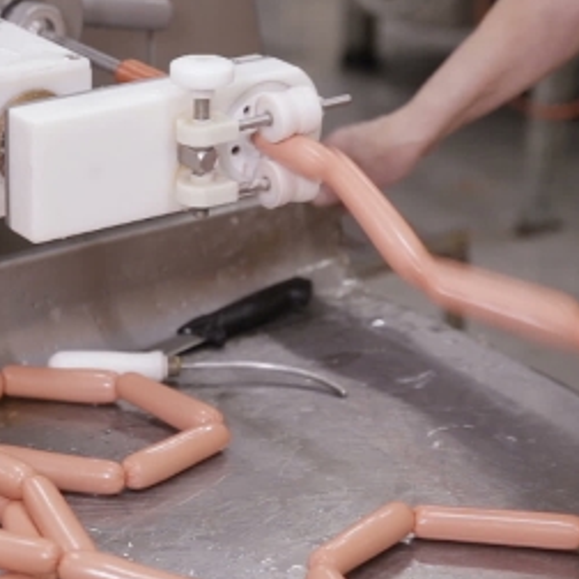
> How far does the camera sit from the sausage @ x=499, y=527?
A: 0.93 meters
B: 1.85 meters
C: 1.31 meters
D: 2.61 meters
B
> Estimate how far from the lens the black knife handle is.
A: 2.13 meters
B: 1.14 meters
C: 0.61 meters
A
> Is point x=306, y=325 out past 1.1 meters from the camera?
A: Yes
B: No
A
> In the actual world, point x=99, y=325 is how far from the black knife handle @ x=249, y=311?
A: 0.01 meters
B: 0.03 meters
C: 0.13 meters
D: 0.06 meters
C
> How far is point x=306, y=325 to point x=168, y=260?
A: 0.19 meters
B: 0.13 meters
B
